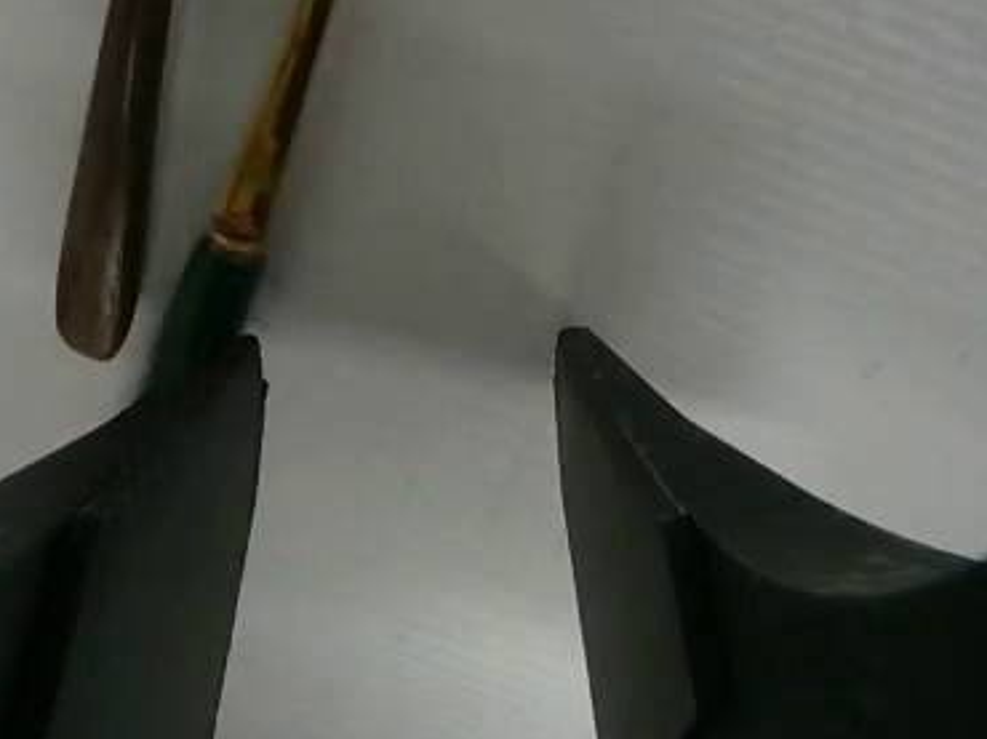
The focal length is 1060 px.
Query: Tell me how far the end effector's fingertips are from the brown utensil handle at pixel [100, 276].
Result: 49 millimeters
